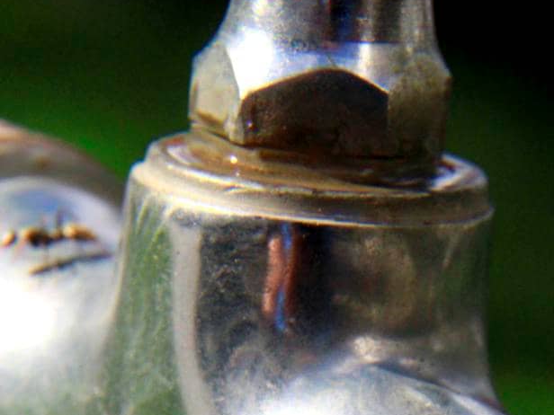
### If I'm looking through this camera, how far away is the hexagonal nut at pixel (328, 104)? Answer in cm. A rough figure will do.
about 18 cm

